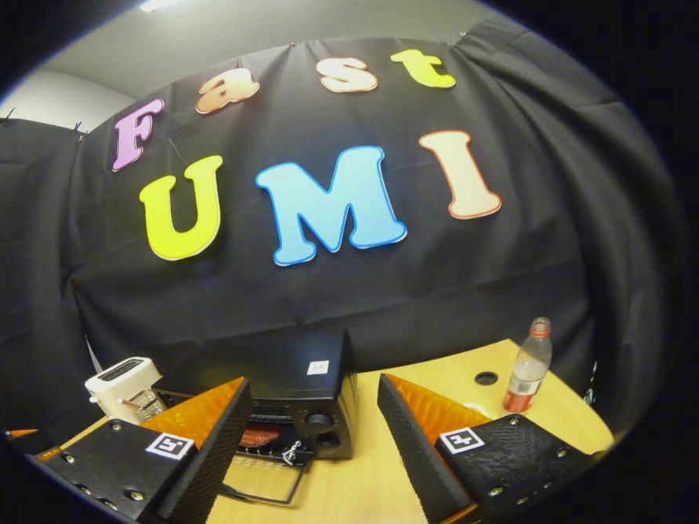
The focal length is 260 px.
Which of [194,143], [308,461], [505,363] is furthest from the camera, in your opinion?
[194,143]

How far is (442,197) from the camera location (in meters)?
0.602

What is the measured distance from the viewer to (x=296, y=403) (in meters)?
0.250

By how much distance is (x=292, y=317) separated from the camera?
614 mm

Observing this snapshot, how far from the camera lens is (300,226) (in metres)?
0.604

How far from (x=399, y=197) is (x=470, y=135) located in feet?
1.126

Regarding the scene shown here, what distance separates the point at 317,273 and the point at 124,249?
25.81 inches

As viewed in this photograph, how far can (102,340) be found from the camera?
56.1 centimetres

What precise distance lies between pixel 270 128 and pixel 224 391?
0.724 m

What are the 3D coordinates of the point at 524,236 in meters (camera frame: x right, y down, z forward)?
(0.503, -0.087, 0.593)

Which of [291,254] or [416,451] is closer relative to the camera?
[416,451]

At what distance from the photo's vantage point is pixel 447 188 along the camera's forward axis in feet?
1.975

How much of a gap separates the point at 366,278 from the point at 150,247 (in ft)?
2.121

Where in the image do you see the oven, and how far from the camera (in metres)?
(295,404), 0.251 metres

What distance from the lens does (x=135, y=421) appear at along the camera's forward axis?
11.47 inches

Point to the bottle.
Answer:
(526, 365)

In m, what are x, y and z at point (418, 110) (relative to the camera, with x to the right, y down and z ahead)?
(0.225, -0.504, 0.605)

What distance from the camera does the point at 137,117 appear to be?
1.827 feet

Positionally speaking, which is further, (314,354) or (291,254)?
(291,254)
